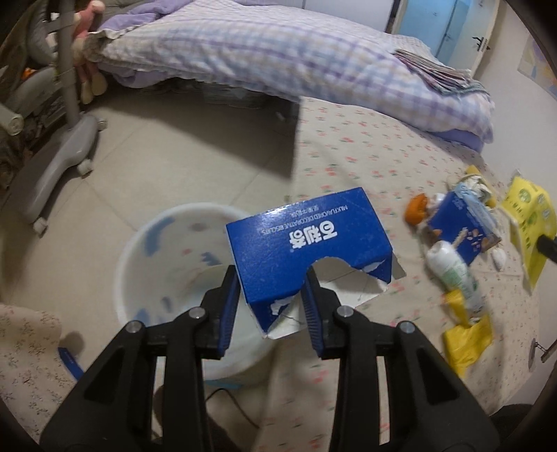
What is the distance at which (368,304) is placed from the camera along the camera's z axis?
0.180m

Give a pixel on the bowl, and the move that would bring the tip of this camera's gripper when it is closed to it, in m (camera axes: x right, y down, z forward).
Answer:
(168, 278), offset (-0.151, 0.054, 0.155)

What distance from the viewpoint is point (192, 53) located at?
48.2cm

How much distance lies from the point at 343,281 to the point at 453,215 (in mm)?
198

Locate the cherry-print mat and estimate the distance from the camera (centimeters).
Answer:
[366,167], 27.0 centimeters

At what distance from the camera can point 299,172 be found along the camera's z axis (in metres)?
0.266

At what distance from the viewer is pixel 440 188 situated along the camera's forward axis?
0.271 meters

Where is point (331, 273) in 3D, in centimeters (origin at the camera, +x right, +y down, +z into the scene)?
(3.3, 2.9, 11.0)

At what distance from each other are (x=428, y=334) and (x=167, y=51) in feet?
3.099

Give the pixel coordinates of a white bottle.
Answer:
(453, 271)

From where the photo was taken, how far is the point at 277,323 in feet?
0.349

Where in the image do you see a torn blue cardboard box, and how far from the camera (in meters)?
(306, 243), 0.114 meters

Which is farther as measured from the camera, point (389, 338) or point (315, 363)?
point (315, 363)

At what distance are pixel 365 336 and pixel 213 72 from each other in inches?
25.99

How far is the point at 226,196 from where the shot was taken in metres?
0.609

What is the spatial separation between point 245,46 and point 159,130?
0.512 metres

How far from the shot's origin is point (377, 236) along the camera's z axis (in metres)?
0.114

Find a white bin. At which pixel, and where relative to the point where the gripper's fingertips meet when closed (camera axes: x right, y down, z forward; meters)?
[167, 250], offset (-0.135, 0.007, 0.128)

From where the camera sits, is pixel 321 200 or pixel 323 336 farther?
pixel 321 200

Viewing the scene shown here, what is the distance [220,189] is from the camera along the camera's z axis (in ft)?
2.032

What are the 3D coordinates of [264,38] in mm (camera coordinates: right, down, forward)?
(-14, -455, 397)

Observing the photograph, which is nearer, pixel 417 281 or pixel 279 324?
pixel 279 324
